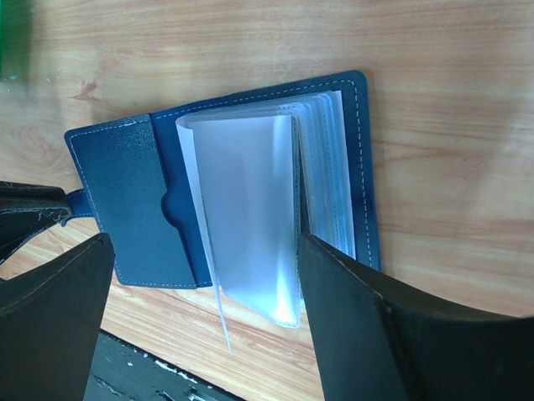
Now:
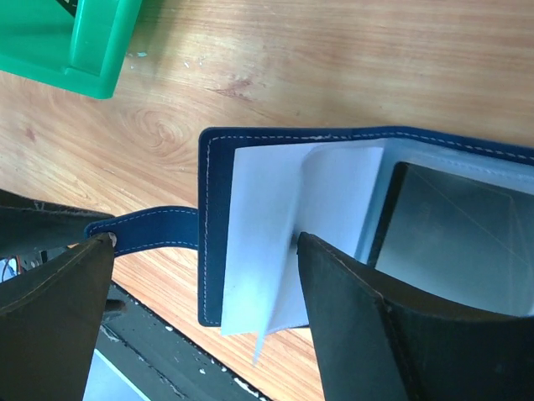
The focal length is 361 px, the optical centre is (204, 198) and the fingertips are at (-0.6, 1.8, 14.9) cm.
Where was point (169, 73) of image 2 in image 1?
[37, 89]
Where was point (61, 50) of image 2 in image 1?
out of view
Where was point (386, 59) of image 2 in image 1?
[178, 46]
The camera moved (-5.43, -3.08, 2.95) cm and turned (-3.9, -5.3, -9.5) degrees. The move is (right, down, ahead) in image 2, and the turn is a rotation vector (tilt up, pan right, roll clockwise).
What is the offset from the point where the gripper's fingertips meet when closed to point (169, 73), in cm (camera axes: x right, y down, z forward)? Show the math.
In image 1: (37, 89)
Lens distortion: small
With the camera's turn undone = (37, 89) rotated by (3.9, 5.3, 9.5) degrees = (94, 43)
Disparity in x = 94 − 169 = -75 px
Pixels from centre = 94 − 204 = -110 px
Depth = (focal length × move right − pixels from centre × move ahead) / disparity = (361 × (-5.43) − (-110) × 2.95) / (-75) = (-1960.23 − (-324.5)) / (-75) = -1635.73 / (-75) = 21.8 cm
Right of the camera = (x − centre x) × depth / focal length = (169 − 204) × 21.8 / 361 = -2.1 cm
Down from the camera = (y − centre y) × depth / focal length = (73 − 198) × 21.8 / 361 = -7.5 cm
From the fingertips = (right, down, depth) − fingertips = (-2.1, -7.5, 21.8) − (-0.6, 1.8, 14.9) = (-1.5, -9.3, 6.9) cm
Would the fingertips close on that exact spot? no
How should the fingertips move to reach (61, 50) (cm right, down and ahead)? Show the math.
In image 1: out of view, so can't triangulate
Estimated depth ≈ 21.0 cm
Right of the camera = (x − centre x) × depth / focal length = (61 − 204) × 21.0 / 361 = -8.3 cm
Down from the camera = (y − centre y) × depth / focal length = (50 − 198) × 21.0 / 361 = -8.6 cm
From the fingertips = (right, down, depth) − fingertips = (-8.3, -8.6, 21.0) − (-0.6, 1.8, 14.9) = (-7.7, -10.4, 6.1) cm
Would the fingertips close on that exact spot? no
